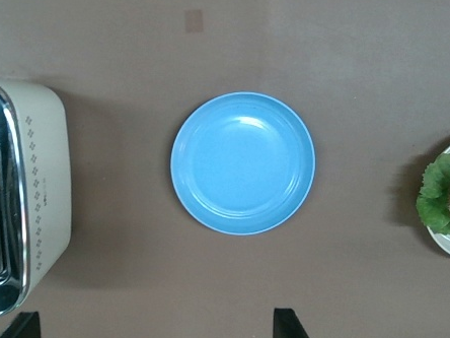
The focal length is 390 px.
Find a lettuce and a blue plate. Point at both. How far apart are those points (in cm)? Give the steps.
Lettuce: at (432, 200), depth ≈ 53.4 cm
Blue plate: at (243, 160), depth ≈ 55.5 cm
Offset across the image ≈ 26.2 cm
Depth offset = 55.5 - 53.4 = 2.1 cm
Total distance = sqrt(offset across the image^2 + depth offset^2) = sqrt(26.2^2 + 2.1^2) = 26.3 cm
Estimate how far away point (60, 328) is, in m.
0.598
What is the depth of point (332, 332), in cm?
60.6
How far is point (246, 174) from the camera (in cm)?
55.8
